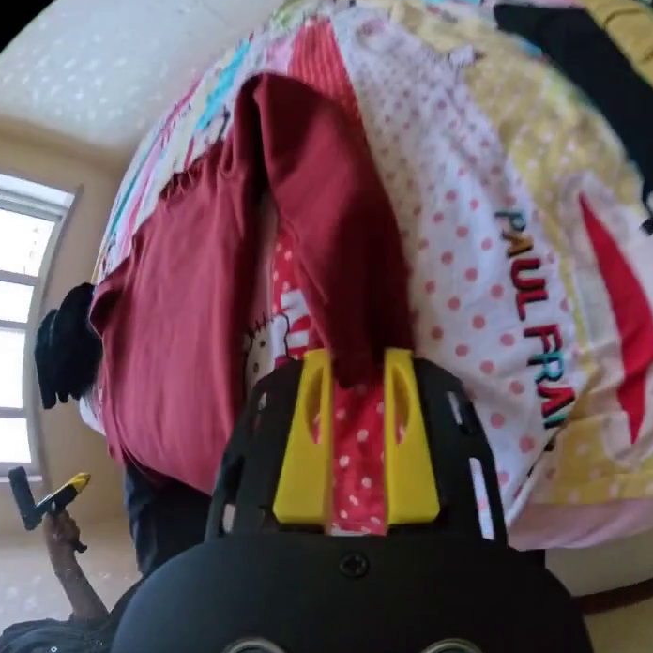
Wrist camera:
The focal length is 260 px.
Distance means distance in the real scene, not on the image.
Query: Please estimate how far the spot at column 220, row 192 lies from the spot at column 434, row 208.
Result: Taking depth into account, the spot at column 220, row 192 and the spot at column 434, row 208 are 26.9cm apart.
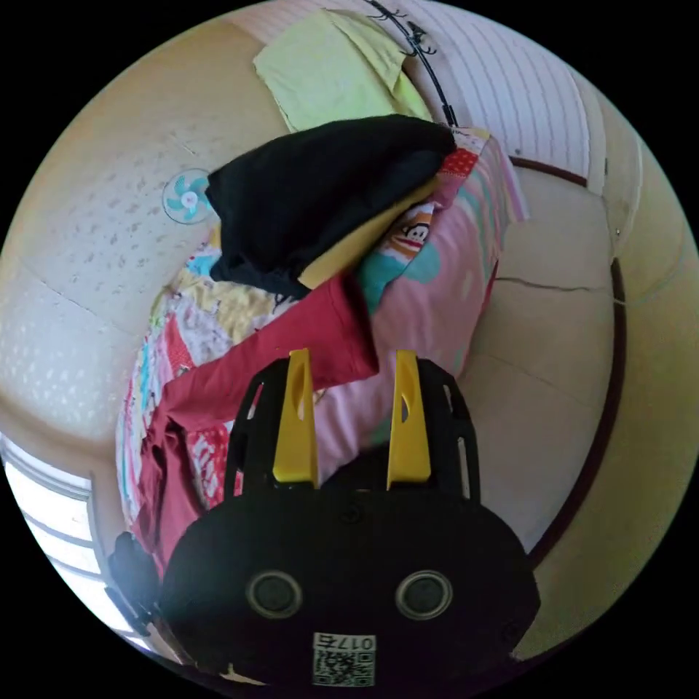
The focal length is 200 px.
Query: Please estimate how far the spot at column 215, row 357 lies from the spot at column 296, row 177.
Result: Taking depth into account, the spot at column 215, row 357 and the spot at column 296, row 177 are 34.8cm apart.
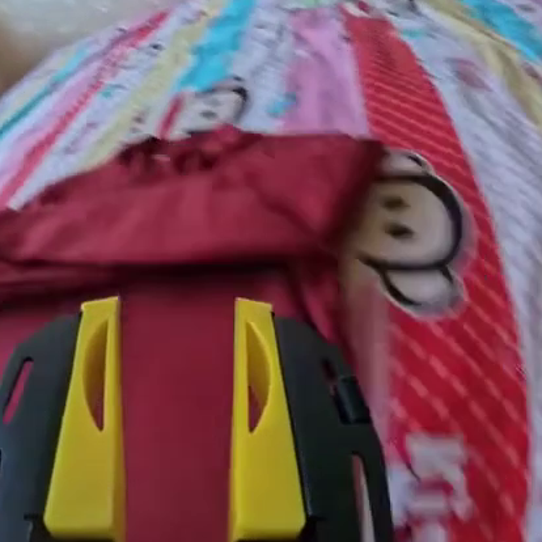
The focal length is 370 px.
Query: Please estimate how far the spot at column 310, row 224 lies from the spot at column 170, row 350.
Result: Taking depth into account, the spot at column 310, row 224 and the spot at column 170, row 350 are 15.5cm apart.
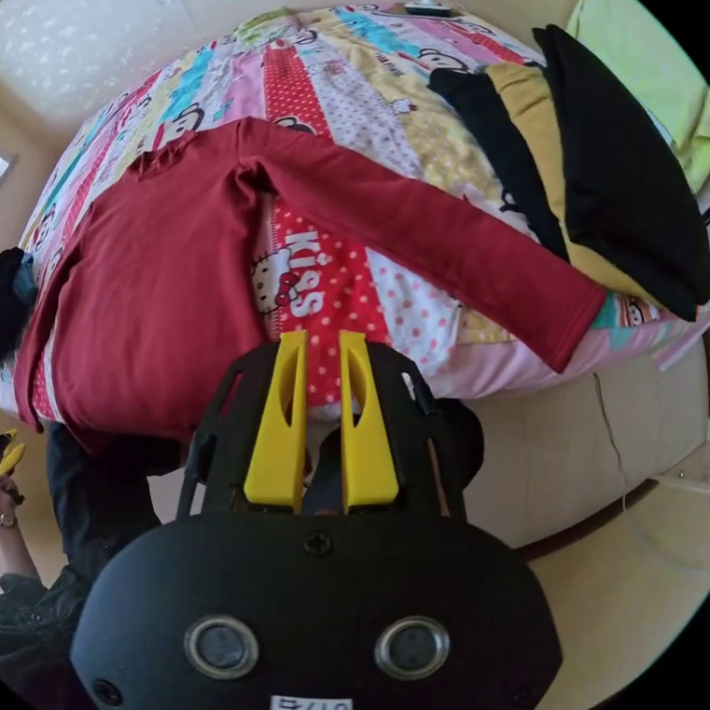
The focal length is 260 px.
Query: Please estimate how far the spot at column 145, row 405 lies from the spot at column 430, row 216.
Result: Taking depth into account, the spot at column 145, row 405 and the spot at column 430, row 216 are 42.5cm apart.
